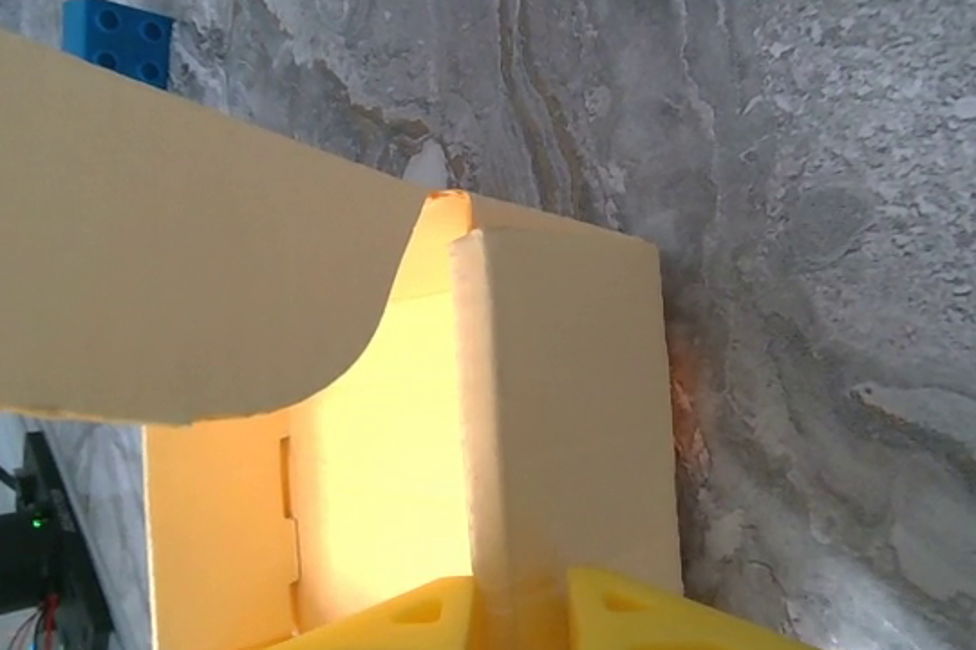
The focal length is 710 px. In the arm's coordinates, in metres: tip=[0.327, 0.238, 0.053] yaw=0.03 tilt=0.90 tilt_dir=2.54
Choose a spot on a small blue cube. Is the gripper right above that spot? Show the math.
Small blue cube: at (116, 40)
Going straight down, the gripper lands at: (523, 605)
Gap right in the image ≈ -0.241 m
Gap up in the image ≈ 0.166 m
Image right, in the arm's axes = (cos(yaw), sin(yaw)) = (cos(0.03), sin(0.03)) = (1.000, 0.030)
Image up, in the arm's axes = (-sin(yaw), cos(yaw)) = (-0.030, 1.000)
Move = gap right × image right + gap up × image up = -0.241 × (1.000, 0.030) + 0.166 × (-0.030, 1.000) = (-0.246, 0.159) m
New position = tip + move = (0.327, 0.238) + (-0.246, 0.159) = (0.081, 0.397) m
Length of the move = √((-0.246)² + 0.159²) = 0.293 m
Lined up (within 0.02 m)? 0.293 ≥ 0.02, so no
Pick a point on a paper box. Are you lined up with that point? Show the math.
Paper box: at (552, 354)
Going straight down, the gripper lands at: (523, 605)
Gap right in the image ≈ 0.003 m
Gap up in the image ≈ 0.033 m
Image right, in the arm's axes = (cos(yaw), sin(yaw)) = (cos(0.03), sin(0.03)) = (1.000, 0.030)
Image up, in the arm's axes = (-sin(yaw), cos(yaw)) = (-0.030, 1.000)
Move = gap right × image right + gap up × image up = 0.003 × (1.000, 0.030) + 0.033 × (-0.030, 1.000) = (0.002, 0.033) m
New position = tip + move = (0.327, 0.238) + (0.002, 0.033) = (0.329, 0.271) m
Length of the move = √(0.002² + 0.033²) = 0.033 m
Lined up (within 0.02 m)? 0.033 ≥ 0.02, so no
